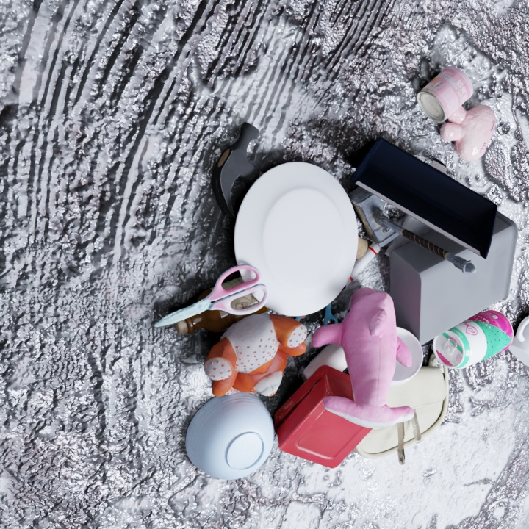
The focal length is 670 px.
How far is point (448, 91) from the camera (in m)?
1.134
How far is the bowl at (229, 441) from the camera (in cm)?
110.6
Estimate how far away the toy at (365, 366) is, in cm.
109.9
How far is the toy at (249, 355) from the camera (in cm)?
105.3
